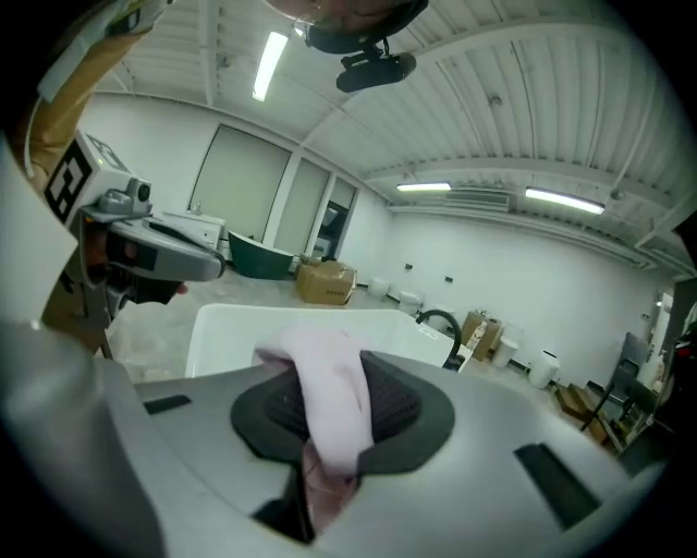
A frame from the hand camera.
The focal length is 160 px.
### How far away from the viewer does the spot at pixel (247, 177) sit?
264.6 centimeters

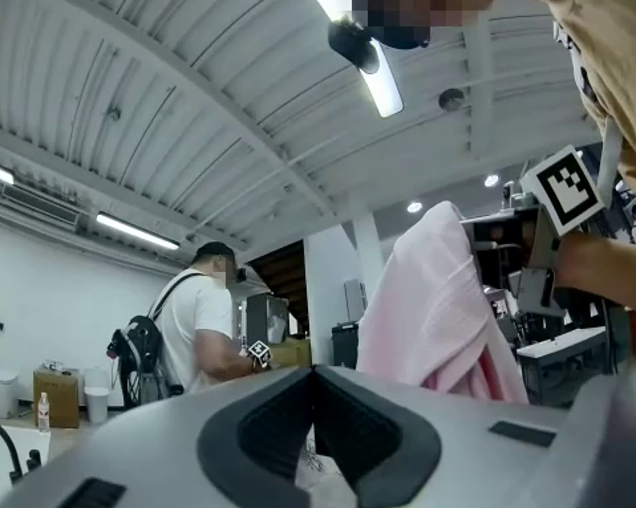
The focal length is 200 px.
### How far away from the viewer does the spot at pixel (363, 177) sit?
229.4 centimeters

